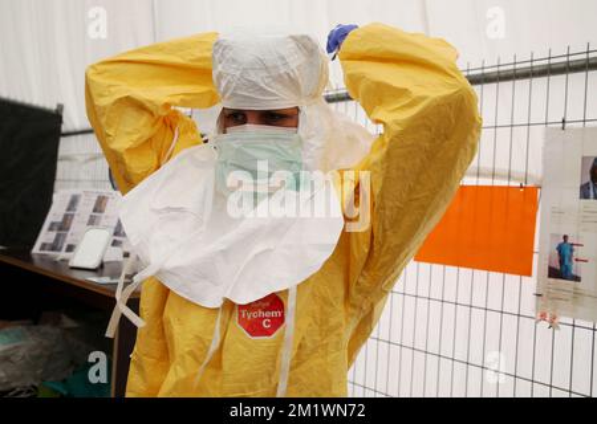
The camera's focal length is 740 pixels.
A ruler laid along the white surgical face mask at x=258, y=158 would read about 0.16m.
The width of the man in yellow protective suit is 0.69m.
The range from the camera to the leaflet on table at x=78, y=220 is 2.61m.
